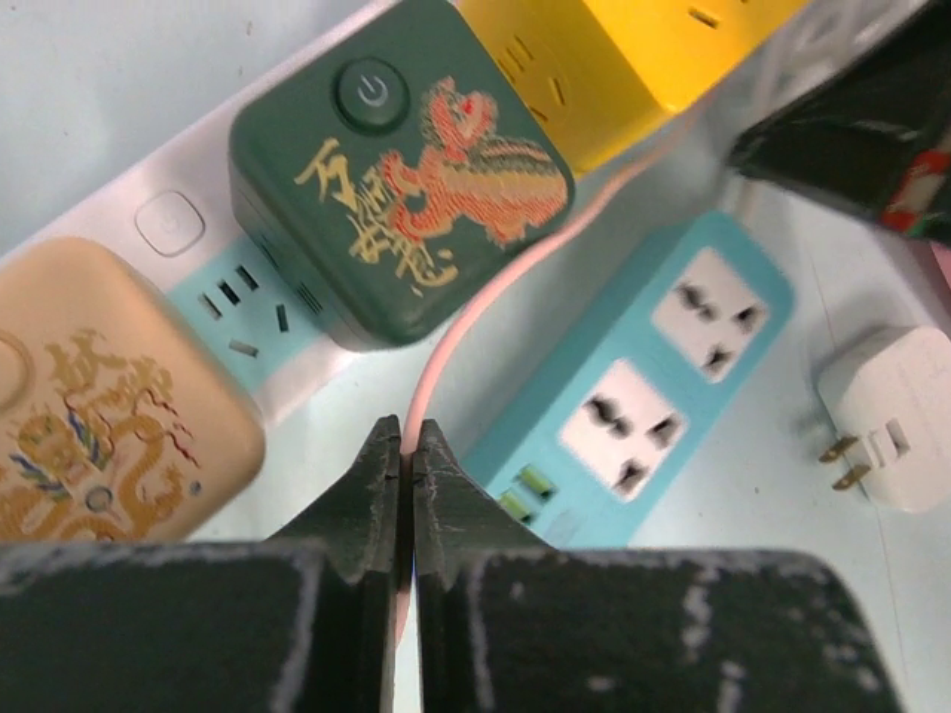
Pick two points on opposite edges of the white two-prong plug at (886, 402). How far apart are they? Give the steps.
True span: about 6.9 cm
Edge pixels: (856, 341), (937, 503)
Apparent span = sqrt((937 - 856)^2 + (503 - 341)^2) = 181 px
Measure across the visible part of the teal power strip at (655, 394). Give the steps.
True span: about 5.5 cm
Edge pixels: (573, 325), (704, 435)
Apparent span = sqrt((704 - 573)^2 + (435 - 325)^2) = 171 px
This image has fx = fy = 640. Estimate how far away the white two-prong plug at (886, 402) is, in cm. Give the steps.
Depth = focal length * true span / apparent span = 640 * 6.9 / 181 = 24.4 cm
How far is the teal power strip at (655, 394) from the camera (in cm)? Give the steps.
Depth = focal length * true span / apparent span = 640 * 5.5 / 171 = 20.6 cm
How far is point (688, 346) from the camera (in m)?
0.21
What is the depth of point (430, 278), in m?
0.13
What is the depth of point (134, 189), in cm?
16.9
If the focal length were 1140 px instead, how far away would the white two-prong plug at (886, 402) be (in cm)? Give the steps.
Depth = focal length * true span / apparent span = 1140 * 6.9 / 181 = 43.5 cm
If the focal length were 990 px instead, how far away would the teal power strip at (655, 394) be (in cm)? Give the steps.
Depth = focal length * true span / apparent span = 990 * 5.5 / 171 = 31.8 cm
